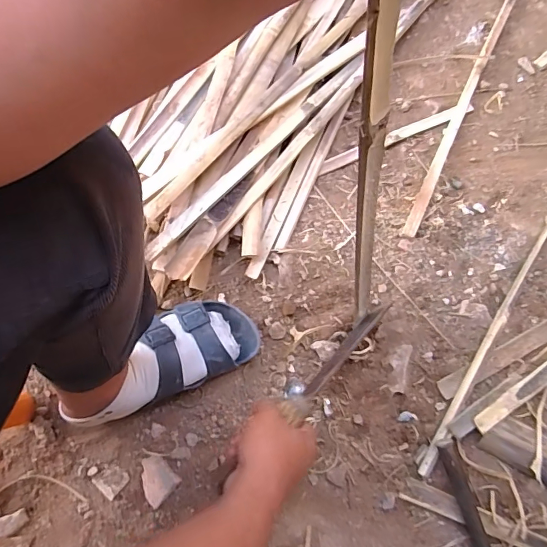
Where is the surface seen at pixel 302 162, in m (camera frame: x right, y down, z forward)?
(0.047, -0.178, 0.705)

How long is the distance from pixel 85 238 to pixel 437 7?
85.4 centimetres

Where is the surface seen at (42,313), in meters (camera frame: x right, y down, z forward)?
(-0.140, 0.024, 0.265)

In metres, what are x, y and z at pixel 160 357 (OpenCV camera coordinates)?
(-0.145, 0.107, 0.563)

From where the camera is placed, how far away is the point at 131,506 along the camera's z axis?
0.577 metres

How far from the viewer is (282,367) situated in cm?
63.2

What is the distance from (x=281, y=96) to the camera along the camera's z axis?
69.5 centimetres

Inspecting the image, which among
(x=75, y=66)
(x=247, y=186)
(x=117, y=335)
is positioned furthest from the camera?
(x=247, y=186)

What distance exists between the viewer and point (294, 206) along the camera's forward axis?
69.7cm

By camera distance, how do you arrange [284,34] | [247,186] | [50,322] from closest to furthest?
1. [50,322]
2. [247,186]
3. [284,34]

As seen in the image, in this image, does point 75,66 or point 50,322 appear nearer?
point 75,66

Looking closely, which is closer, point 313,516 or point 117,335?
point 117,335

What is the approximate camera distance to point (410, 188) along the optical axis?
73.9cm

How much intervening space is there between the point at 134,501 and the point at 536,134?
2.808ft

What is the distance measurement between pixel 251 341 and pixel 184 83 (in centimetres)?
41.0

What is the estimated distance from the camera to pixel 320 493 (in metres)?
0.594

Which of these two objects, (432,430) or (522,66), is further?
(522,66)

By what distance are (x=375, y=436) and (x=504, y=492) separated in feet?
0.603

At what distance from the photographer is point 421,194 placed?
72.1cm

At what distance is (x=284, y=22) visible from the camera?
0.729 m

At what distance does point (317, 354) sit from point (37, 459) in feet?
1.329

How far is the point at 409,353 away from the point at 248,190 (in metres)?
0.337

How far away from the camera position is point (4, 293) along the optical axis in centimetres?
24.8
